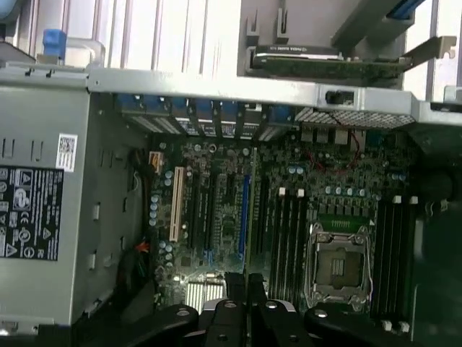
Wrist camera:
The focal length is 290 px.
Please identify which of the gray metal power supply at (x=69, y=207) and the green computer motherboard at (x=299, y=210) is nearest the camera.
gray metal power supply
